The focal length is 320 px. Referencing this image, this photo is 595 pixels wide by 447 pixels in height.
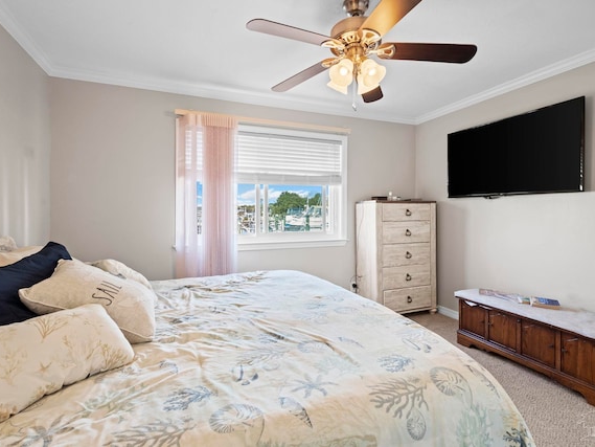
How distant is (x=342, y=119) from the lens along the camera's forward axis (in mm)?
3884

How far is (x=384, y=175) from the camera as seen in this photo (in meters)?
4.12

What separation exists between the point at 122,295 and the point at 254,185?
236 cm

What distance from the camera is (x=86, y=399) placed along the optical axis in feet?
2.99

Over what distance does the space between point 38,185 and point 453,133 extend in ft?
13.5

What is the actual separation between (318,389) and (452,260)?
3.37 m

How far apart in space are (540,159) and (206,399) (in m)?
3.22

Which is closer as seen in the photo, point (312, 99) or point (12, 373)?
point (12, 373)

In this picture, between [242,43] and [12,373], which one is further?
[242,43]

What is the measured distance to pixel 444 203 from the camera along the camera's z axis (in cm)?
387

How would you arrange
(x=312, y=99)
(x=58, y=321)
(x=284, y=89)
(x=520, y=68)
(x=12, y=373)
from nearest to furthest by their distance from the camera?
(x=12, y=373) → (x=58, y=321) → (x=284, y=89) → (x=520, y=68) → (x=312, y=99)

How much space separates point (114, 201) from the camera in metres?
3.00

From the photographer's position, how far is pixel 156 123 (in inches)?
122

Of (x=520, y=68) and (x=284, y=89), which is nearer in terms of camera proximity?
(x=284, y=89)

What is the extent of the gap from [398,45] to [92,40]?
2.20 m

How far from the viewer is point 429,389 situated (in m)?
0.99

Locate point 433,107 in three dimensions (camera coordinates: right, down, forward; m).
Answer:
(1.64, -1.40, 3.80)

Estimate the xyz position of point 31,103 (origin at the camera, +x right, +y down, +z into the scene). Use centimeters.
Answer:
(-204, -92, 246)

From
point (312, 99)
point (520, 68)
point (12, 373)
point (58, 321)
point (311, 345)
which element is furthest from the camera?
point (312, 99)

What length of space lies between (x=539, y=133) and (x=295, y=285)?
2.54 meters

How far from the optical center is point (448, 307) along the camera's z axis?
152 inches

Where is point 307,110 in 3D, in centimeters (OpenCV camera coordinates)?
(12, -131, 368)

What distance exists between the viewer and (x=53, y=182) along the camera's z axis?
282 cm
